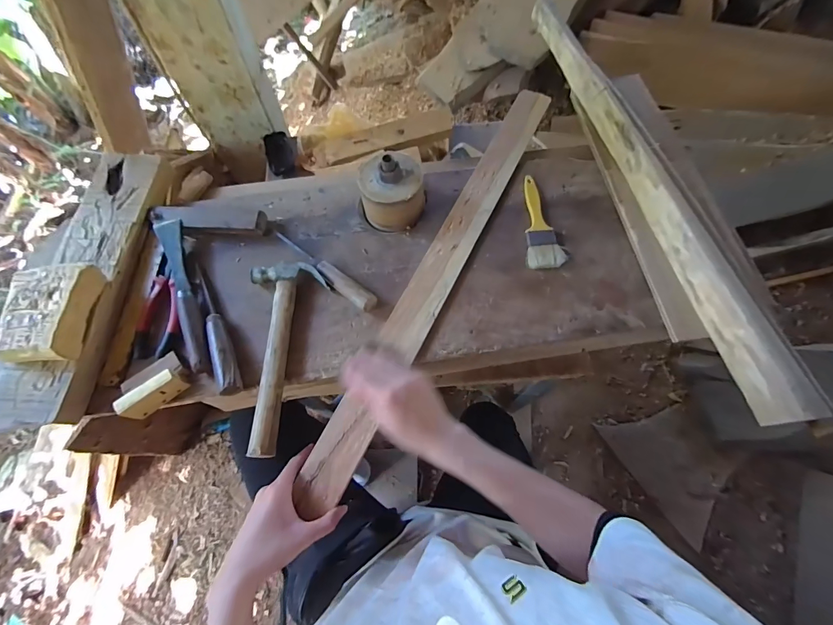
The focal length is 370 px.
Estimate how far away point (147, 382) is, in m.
0.494
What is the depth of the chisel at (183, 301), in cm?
56.8
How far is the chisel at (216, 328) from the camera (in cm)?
55.2
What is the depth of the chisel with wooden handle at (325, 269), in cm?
58.5
